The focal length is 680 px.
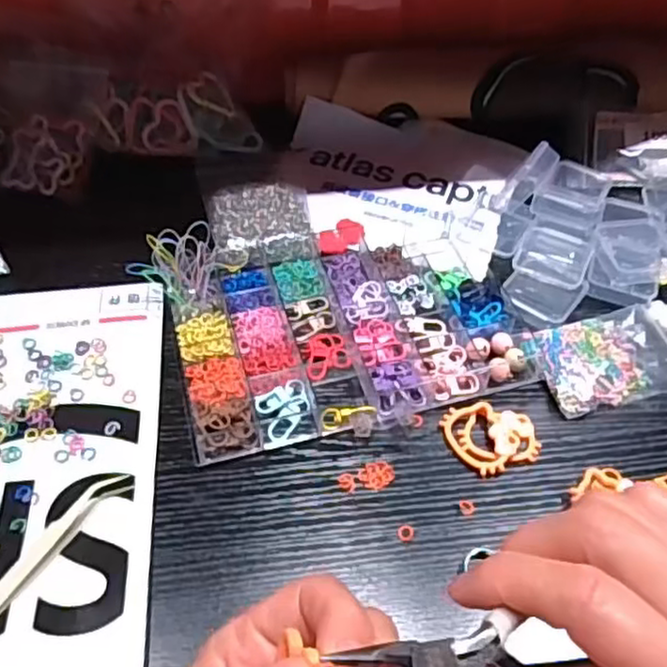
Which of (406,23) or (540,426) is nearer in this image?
(540,426)

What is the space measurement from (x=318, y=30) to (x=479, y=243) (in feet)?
0.74

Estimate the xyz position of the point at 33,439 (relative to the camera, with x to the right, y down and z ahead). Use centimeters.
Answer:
(-16.7, 5.9, 38.2)

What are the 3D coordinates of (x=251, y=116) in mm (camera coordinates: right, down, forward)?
(-67, -177, 558)

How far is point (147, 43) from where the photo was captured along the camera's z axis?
542 millimetres

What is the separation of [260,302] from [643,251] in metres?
0.26

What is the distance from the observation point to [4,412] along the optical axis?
0.39 metres

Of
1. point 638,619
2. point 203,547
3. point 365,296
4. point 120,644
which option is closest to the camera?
point 638,619

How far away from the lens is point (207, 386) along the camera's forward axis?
15.65 inches

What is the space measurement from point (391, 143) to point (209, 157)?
148mm

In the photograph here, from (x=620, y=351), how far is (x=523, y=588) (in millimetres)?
251

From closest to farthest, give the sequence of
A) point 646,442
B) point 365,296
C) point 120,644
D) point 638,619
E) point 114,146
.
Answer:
point 638,619, point 120,644, point 646,442, point 365,296, point 114,146

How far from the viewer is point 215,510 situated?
14.21 inches

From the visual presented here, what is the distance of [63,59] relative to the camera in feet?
1.80

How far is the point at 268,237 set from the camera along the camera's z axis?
0.47m

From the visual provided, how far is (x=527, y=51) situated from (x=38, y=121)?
0.39 metres

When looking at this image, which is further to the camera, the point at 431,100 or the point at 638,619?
the point at 431,100

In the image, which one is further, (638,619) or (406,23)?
(406,23)

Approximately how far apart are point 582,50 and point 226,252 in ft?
1.11

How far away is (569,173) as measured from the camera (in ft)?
1.76

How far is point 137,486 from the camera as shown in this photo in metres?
0.36

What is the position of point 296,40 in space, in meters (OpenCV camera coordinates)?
(-0.030, -0.237, 0.555)

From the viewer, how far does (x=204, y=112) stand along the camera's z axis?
532mm
